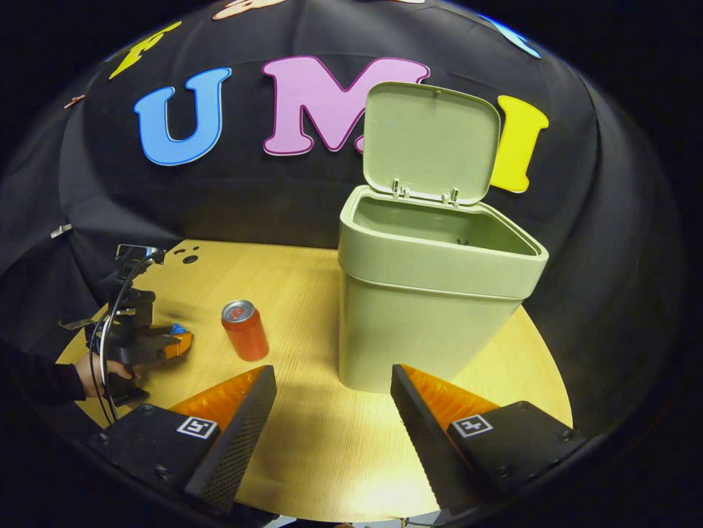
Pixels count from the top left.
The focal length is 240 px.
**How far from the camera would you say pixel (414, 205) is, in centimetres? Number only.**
33.2

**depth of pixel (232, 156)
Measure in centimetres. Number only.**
47.2

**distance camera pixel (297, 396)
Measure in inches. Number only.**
11.6

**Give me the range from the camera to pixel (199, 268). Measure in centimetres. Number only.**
59.6

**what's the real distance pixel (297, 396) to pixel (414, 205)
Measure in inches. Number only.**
14.4

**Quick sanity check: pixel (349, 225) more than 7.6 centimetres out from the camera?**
yes

